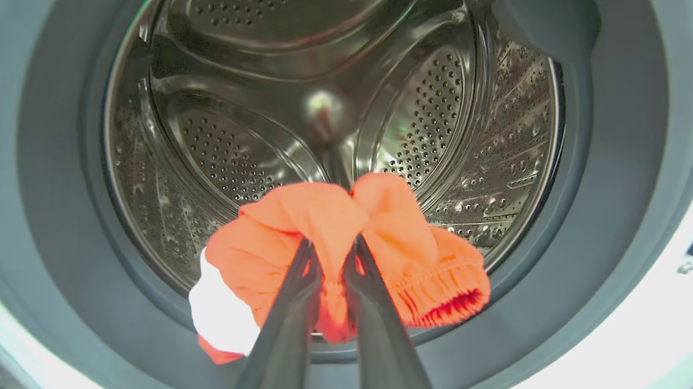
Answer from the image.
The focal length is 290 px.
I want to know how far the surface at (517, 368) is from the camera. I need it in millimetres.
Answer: Approx. 186mm.
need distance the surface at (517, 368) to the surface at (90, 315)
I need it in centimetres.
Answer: Approx. 24.4cm.
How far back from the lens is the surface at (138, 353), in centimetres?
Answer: Approx. 15.3cm.
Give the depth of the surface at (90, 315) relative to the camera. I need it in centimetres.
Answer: Approx. 13.1cm.
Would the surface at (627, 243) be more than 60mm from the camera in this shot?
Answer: Yes.
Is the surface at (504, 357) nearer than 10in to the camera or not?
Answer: Yes.
